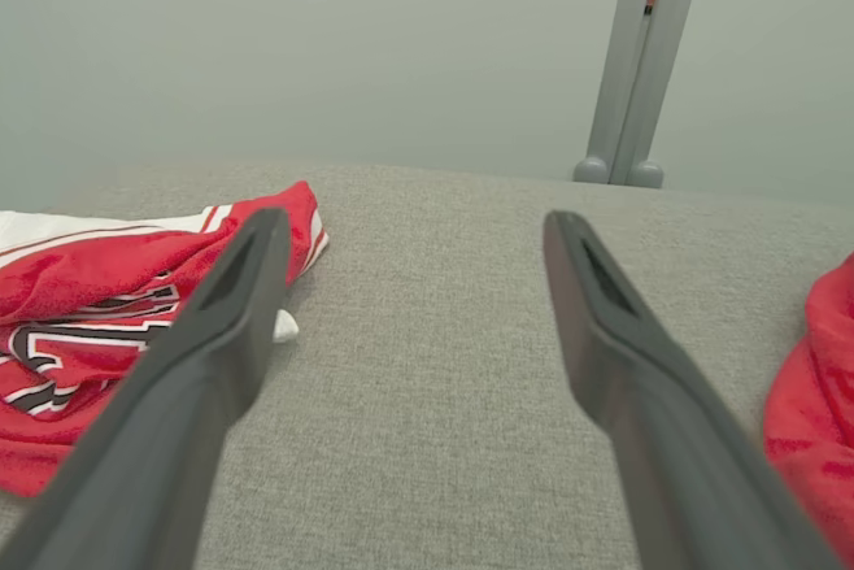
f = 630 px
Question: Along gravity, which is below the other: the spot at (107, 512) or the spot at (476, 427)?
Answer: spot at (476, 427)

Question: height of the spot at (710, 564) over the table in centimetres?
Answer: 15.0

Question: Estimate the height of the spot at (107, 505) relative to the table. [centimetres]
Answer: 15.1

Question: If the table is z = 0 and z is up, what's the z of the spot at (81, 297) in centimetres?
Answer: 4.8

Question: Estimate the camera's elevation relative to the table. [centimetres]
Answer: 20.8

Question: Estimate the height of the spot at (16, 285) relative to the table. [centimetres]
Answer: 5.7

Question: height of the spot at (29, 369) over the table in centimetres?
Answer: 2.9

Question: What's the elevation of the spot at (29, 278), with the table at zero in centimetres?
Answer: 5.7

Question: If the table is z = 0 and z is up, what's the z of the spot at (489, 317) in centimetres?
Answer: 0.0

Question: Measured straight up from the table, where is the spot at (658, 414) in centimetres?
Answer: 15.0

